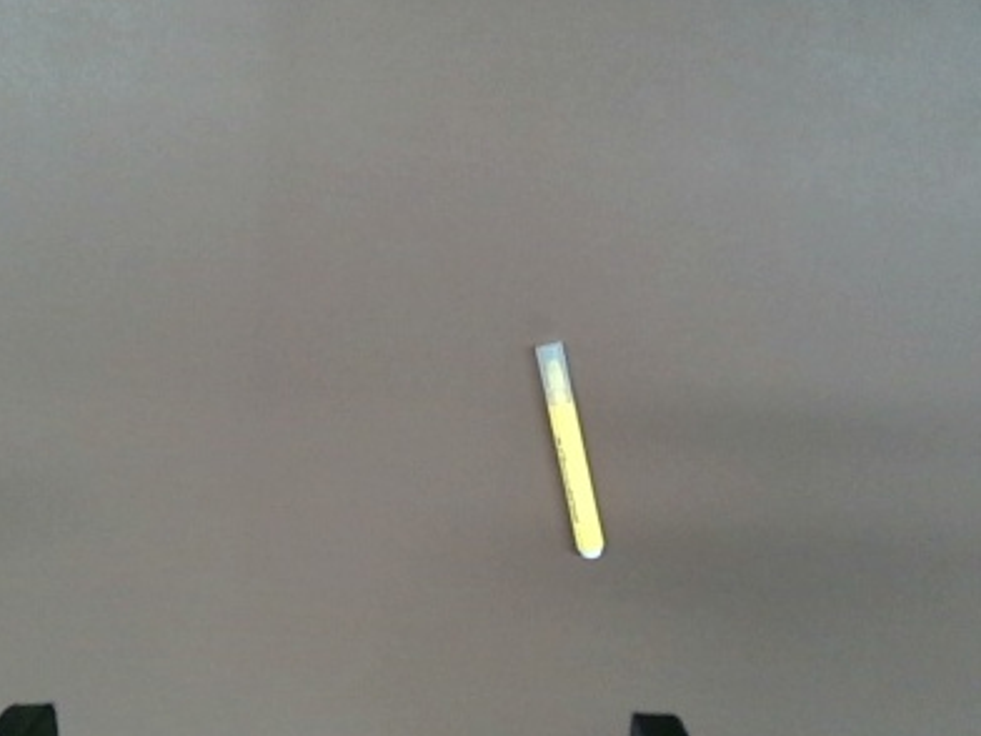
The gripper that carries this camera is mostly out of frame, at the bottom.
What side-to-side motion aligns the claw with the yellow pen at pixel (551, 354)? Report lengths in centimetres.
Right by 9.2 cm.
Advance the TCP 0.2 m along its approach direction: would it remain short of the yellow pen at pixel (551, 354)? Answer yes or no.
Yes.
